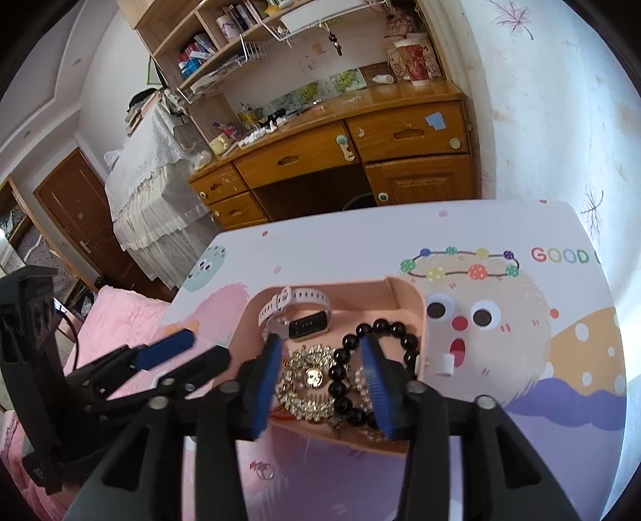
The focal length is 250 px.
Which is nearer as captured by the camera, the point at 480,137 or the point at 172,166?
the point at 480,137

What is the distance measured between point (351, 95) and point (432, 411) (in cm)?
108.8

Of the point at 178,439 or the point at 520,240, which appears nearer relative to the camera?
the point at 178,439

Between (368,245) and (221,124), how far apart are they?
4.204 feet

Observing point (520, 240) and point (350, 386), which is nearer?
point (350, 386)

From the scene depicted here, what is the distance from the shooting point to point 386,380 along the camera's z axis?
0.081 meters

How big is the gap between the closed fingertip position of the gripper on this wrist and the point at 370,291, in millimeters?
96

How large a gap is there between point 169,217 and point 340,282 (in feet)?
4.328

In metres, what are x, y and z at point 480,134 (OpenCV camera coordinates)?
(0.357, -0.318, 0.398)

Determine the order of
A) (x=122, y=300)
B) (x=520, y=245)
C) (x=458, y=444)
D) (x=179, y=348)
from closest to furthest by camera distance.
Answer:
(x=458, y=444) < (x=179, y=348) < (x=520, y=245) < (x=122, y=300)

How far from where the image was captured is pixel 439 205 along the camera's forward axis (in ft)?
0.965

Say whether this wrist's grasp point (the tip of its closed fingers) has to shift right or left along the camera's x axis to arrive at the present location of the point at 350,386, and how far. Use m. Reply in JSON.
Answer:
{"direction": "right", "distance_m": 0.022}

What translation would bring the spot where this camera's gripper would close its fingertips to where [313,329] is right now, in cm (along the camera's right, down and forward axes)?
(-0.9, 1.7, 11.1)

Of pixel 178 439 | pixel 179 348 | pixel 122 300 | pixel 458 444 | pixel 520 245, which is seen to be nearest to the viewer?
pixel 178 439

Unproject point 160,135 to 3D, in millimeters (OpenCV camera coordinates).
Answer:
(-866, -755, 948)

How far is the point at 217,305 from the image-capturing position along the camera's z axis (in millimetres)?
353

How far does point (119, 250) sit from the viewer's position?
2.489 m

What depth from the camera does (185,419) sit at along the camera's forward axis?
0.065m

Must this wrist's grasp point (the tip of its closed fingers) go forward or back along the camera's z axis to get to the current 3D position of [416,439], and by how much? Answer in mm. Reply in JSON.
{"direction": "back", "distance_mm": 77}

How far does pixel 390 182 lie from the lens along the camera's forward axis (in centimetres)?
72.8

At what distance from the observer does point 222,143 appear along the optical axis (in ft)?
3.144

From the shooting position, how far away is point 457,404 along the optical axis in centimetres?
6.8

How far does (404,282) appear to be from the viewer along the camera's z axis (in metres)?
0.185

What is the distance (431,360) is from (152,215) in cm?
157.3

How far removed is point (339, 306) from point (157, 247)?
1.686 metres

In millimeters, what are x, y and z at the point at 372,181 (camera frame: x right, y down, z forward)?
(166, -306, 750)

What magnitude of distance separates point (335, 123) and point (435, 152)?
304mm
